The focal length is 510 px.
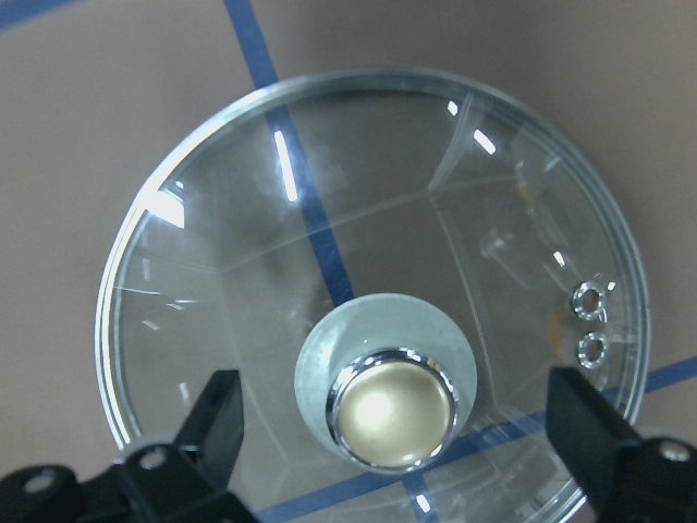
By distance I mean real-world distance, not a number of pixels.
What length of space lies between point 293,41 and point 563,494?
9.45 inches

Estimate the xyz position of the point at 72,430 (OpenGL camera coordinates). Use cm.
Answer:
(-12.9, -7.7, -22.9)

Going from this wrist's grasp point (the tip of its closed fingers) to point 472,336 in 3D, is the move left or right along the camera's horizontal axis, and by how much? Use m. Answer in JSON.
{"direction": "right", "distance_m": 0.040}

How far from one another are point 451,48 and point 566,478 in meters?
0.204

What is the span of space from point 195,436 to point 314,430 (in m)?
0.082

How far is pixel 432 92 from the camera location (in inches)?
8.27

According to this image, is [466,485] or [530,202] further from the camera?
[466,485]

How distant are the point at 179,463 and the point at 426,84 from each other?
0.555 ft

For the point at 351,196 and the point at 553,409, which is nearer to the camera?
the point at 553,409

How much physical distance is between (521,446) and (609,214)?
11.4 centimetres

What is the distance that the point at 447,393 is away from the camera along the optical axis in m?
0.163

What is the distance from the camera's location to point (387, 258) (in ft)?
0.727

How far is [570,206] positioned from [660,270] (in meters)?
0.053

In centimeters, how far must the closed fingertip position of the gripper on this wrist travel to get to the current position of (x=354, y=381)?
1.3

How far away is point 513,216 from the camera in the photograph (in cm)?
22.1

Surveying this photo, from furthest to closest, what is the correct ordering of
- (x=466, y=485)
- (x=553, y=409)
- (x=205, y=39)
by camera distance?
(x=466, y=485) > (x=205, y=39) > (x=553, y=409)

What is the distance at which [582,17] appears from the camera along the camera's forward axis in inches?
8.19

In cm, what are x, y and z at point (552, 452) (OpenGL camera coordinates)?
(9.2, -9.1, -24.1)

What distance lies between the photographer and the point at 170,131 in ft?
0.683

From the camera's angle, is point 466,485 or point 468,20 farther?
point 466,485

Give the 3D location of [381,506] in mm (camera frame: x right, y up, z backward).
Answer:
(12, -117, -242)

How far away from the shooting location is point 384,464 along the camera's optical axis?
16.3 cm

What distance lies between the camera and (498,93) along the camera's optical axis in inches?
8.31

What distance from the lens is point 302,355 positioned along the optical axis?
187mm

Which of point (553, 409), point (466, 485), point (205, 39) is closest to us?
point (553, 409)

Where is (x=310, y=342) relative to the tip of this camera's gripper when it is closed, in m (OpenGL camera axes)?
(-0.028, 0.009, -0.026)

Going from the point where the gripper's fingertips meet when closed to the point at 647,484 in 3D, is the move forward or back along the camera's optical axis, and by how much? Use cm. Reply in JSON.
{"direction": "back", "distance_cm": 7.1}
